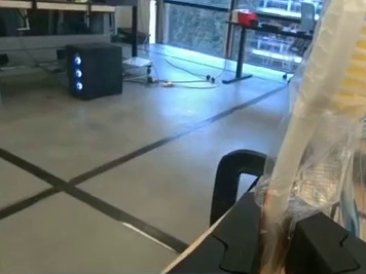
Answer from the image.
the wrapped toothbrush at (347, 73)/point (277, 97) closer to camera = The wrapped toothbrush at (347, 73)
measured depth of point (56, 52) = 3.59 metres
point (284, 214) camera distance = 0.08 metres
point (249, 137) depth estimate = 2.77 metres
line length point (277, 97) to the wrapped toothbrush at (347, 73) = 4.02 metres
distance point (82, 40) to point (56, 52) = 0.35 metres
